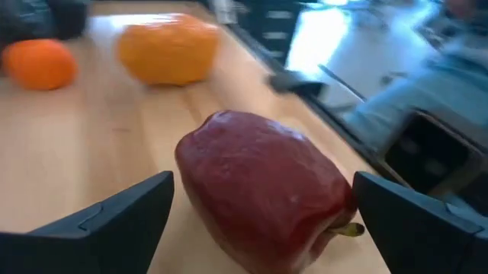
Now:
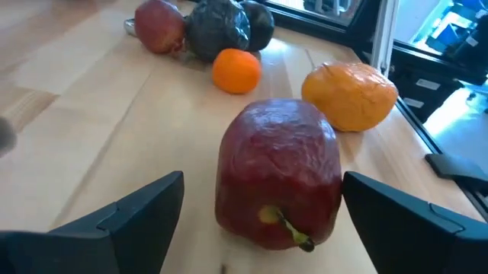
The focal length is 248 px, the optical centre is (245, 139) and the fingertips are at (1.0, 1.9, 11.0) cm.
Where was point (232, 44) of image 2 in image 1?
[23, 35]
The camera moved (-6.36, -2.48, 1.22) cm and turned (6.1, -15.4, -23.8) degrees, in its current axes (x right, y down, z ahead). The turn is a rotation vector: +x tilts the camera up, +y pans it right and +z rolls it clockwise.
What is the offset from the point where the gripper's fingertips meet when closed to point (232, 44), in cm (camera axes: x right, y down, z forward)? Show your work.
In image 1: (23, 35)
Lens distortion: small
Without the rotation = (23, 35) rotated by (-6.1, 15.4, 23.8) degrees = (168, 24)
Shift in x = 168 - 232 = -64 px
Pixels from centre = 168 - 245 = -77 px
Depth = (focal length * move right - pixels from centre * move ahead) / shift = (248 * (-6.36) - (-77) * 1.22) / (-64) = (-1577.28 - (-93.94)) / (-64) = -1483.34 / (-64) = 23.2 cm
Right of the camera = (x - centre x) * depth / focal length = (232 - 245) * 23.2 / 248 = -1.2 cm
Down from the camera = (y - centre y) * depth / focal length = (44 - 139) * 23.2 / 248 = -8.9 cm
Offset = (right, down, depth) - fingertips = (-1.2, -8.9, 23.2) - (1.0, 1.9, 11.0) = (-2.2, -10.8, 12.2) cm
If I closed now, would that point be between the fingertips? no
